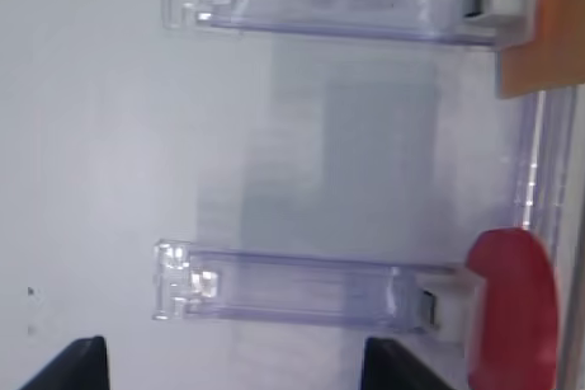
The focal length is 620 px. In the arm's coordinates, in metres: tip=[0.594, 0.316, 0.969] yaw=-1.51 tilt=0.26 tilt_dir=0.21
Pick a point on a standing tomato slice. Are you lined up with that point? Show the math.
Standing tomato slice: pixel (510, 324)
Where the gripper would land: (245, 230)
Error right in the image: about 0.103 m
Error up in the image: about -0.028 m
Image right, in the arm's axes = (cos(yaw), sin(yaw)) = (cos(-1.51), sin(-1.51)) = (0.061, -0.998)
Image up, in the arm's axes = (-sin(yaw), cos(yaw)) = (0.998, 0.061)
Move = error right * image right + error up * image up = 0.103 * (0.061, -0.998) + (-0.028) * (0.998, 0.061) = (-0.022, -0.105) m
New position = tip + move = (0.594, 0.316) + (-0.022, -0.105) = (0.572, 0.211) m
Distance to move = sqrt((-0.022)^2 + (-0.105)^2) = 0.107 m
Lined up (within 0.02 m)? 0.107 >= 0.02, so no
